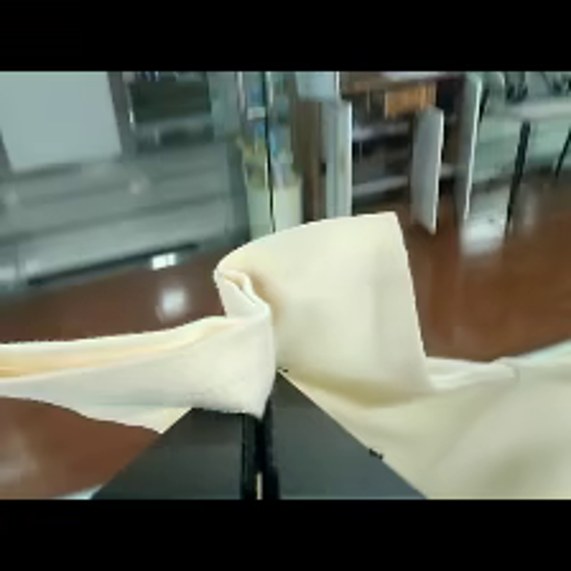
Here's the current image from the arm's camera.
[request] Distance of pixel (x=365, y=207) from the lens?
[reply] I'd say 193.7 cm.
